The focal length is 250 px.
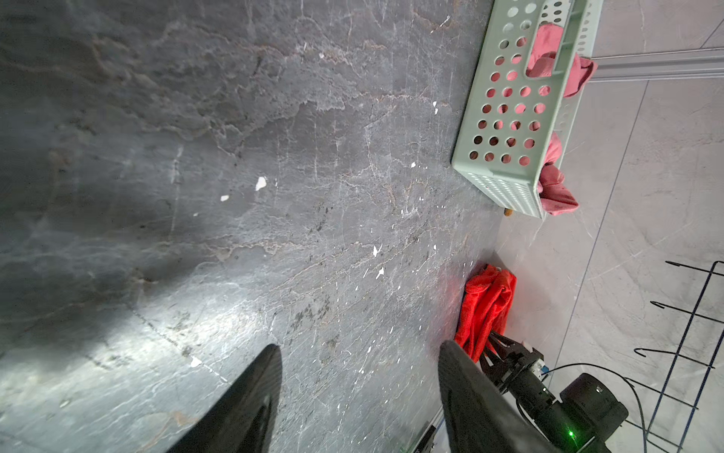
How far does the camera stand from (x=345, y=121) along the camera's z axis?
0.14m

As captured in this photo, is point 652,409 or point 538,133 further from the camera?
point 652,409

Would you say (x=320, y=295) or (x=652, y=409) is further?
(x=652, y=409)

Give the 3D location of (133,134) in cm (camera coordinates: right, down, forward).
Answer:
(-7.1, -2.4, 7.8)

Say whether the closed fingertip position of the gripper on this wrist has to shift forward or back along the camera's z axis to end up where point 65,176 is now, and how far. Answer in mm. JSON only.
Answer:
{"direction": "back", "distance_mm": 24}

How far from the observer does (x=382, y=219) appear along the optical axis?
20.0 centimetres

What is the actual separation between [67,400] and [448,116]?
0.934ft

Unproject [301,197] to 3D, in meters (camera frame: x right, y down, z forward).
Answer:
(-0.032, -0.009, 0.133)

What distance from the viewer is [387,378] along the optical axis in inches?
11.21

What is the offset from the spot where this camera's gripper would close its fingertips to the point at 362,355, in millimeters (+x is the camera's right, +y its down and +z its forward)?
(1, 66, 133)

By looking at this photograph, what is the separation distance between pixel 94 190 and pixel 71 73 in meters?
0.03

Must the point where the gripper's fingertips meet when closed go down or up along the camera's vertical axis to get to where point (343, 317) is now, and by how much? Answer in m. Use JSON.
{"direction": "down", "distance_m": 0.019}

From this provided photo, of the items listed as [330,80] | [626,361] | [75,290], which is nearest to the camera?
[75,290]

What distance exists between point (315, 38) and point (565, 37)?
0.22 metres

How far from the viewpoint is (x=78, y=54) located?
0.07 m

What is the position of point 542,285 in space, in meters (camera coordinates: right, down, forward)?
(0.432, 0.155, 0.604)

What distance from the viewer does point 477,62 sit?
10.57 inches

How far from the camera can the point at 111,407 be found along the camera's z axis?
9.1 cm

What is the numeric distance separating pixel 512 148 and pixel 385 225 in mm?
141

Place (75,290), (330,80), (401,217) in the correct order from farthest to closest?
(401,217) > (330,80) > (75,290)

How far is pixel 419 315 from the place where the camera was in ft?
1.04

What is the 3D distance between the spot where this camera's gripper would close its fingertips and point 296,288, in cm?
6.5

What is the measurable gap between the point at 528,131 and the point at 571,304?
1.770 ft

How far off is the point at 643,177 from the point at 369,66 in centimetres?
66.0

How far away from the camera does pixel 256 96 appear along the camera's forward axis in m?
0.10

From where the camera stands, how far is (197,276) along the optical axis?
103 millimetres

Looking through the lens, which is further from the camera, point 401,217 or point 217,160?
point 401,217
